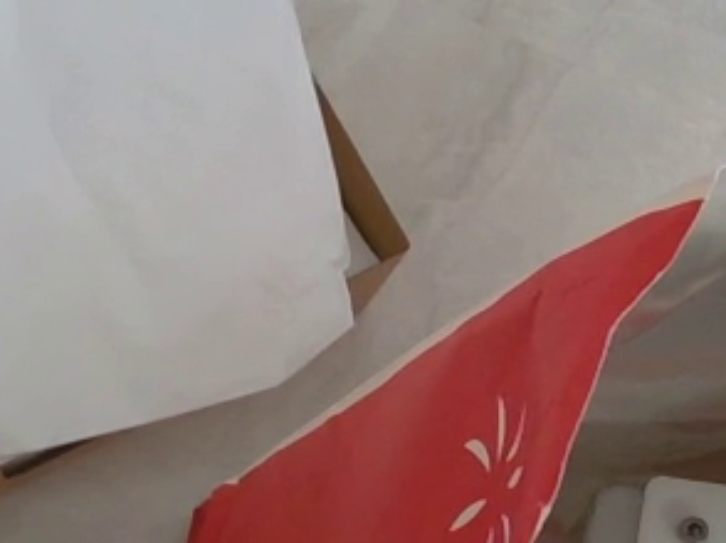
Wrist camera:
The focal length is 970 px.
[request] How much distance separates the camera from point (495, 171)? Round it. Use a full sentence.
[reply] From the look of it, point (495, 171) is 42 cm from the camera.
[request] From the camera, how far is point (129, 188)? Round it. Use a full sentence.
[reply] Looking through the camera, point (129, 188) is about 32 cm away.
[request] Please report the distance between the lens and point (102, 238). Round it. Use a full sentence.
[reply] The camera depth at point (102, 238) is 31 cm.
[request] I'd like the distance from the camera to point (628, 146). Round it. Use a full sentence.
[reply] From where the picture was taken, point (628, 146) is about 44 cm away.
